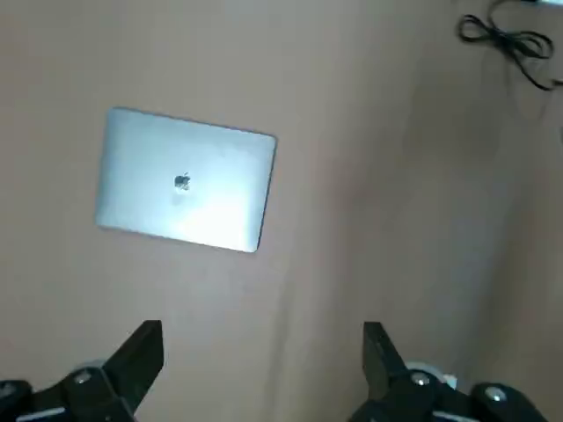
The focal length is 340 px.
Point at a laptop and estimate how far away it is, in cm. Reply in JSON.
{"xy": [188, 180], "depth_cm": 61.0}
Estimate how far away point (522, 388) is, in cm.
64.6
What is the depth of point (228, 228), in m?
0.62
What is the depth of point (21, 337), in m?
0.64
